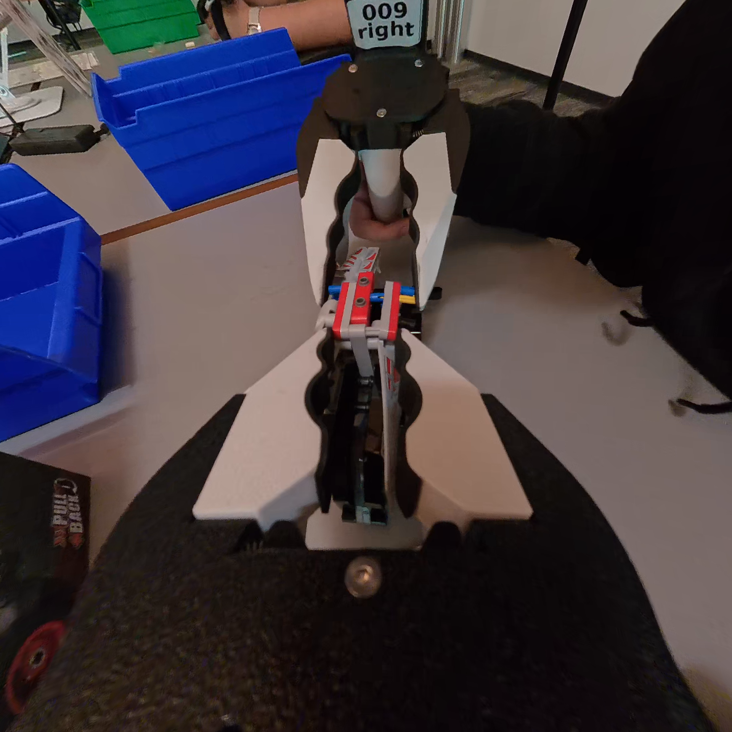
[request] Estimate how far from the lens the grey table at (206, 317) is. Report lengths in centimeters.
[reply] 28.9
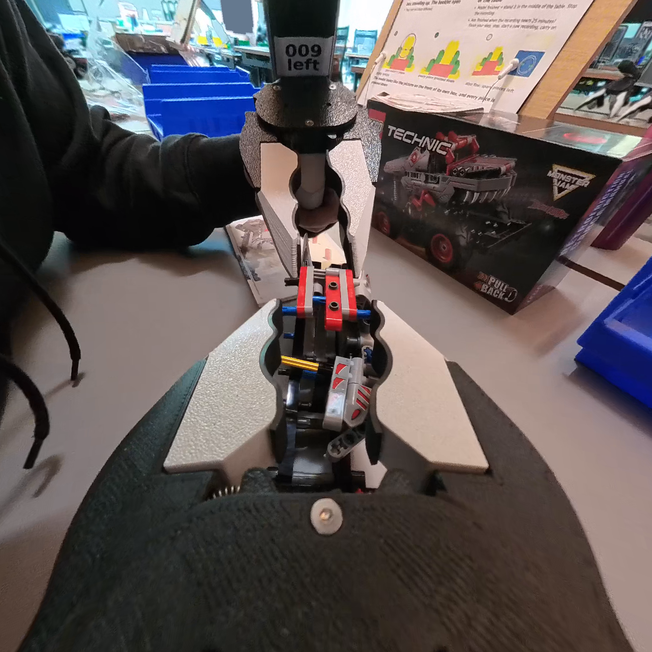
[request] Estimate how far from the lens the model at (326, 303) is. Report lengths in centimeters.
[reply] 14.3
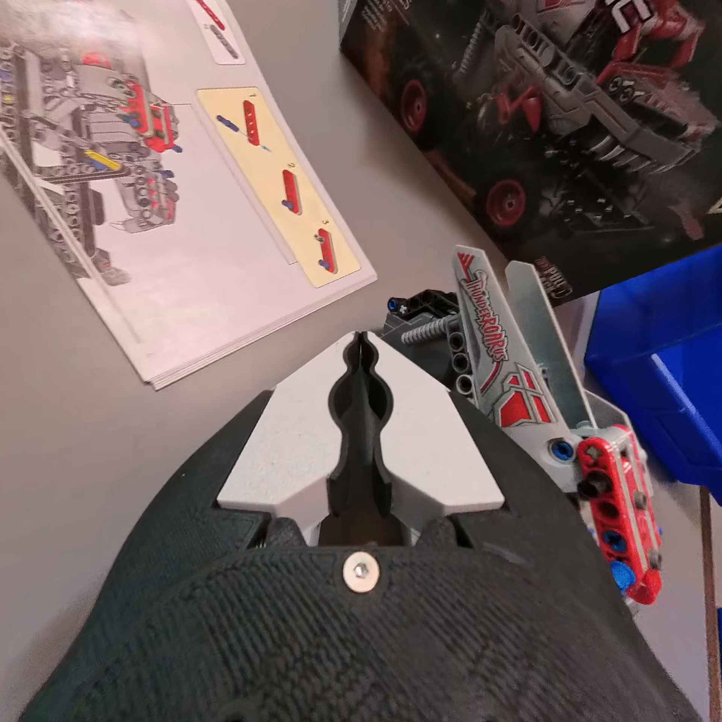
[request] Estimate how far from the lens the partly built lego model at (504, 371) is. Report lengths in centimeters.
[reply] 10.2
